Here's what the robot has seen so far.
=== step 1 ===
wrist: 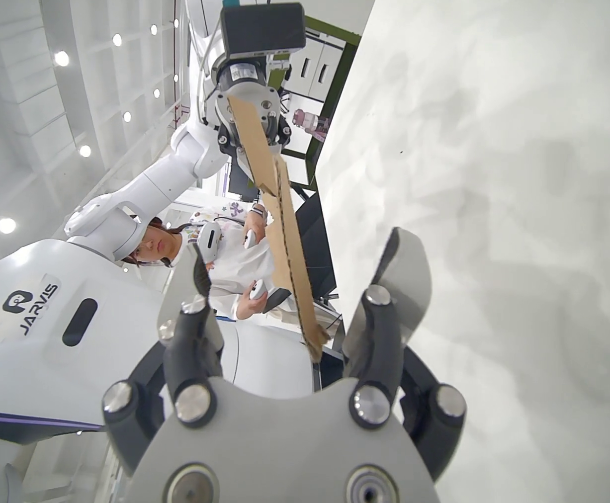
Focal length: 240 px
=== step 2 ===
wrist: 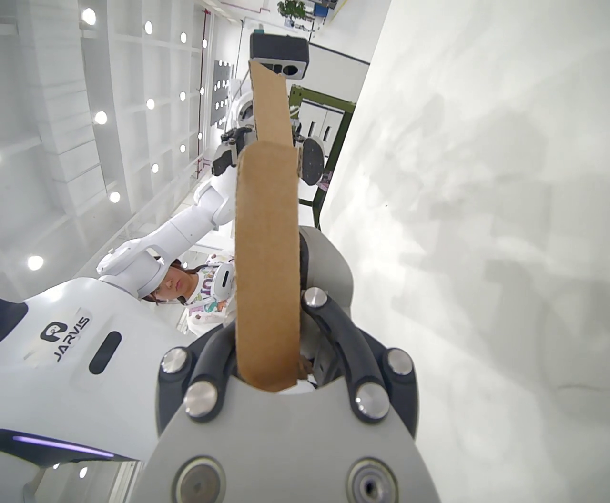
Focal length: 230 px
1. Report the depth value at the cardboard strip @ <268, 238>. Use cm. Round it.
8 centimetres from the camera.
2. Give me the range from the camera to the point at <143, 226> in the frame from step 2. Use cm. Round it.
Roughly 559 centimetres.
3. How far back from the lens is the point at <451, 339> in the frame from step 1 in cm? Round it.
Maybe 21 centimetres.
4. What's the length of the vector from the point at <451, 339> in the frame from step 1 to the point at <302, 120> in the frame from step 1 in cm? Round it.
Approximately 110 centimetres.
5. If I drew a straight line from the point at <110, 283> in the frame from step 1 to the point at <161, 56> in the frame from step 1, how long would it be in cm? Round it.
Around 732 centimetres, point to point.
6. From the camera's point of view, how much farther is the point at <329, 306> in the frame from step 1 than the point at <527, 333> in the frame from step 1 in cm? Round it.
That's about 85 centimetres.
